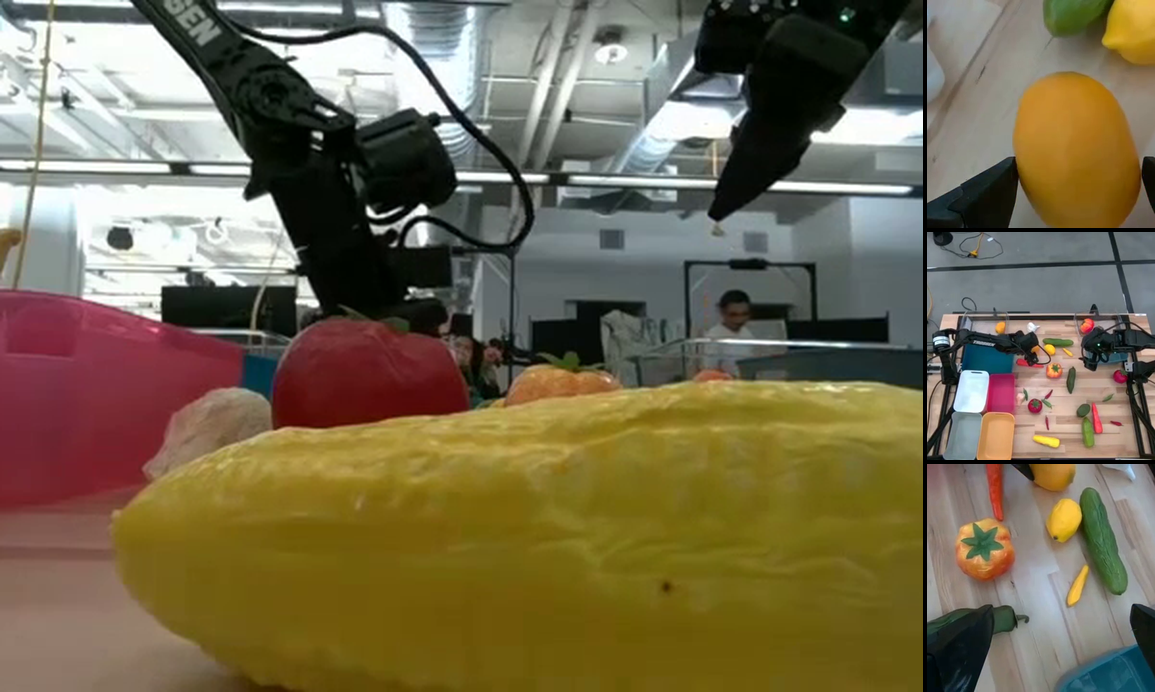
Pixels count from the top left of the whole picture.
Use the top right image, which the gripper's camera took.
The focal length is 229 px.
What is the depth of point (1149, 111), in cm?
13.6
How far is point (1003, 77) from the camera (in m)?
0.15
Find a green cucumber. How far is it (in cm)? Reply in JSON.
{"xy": [1071, 14], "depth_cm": 11.7}
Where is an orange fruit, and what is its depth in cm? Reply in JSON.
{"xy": [1074, 158], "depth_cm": 8.6}
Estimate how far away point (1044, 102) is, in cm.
9.5
